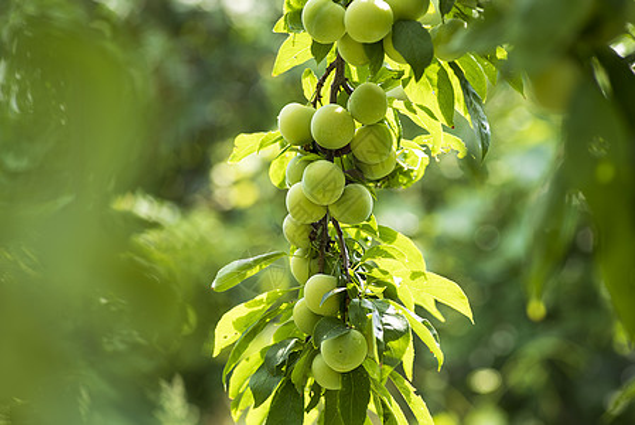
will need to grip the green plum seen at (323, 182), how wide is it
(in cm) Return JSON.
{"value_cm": 3.1}
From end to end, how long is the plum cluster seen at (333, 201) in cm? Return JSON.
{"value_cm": 28.1}
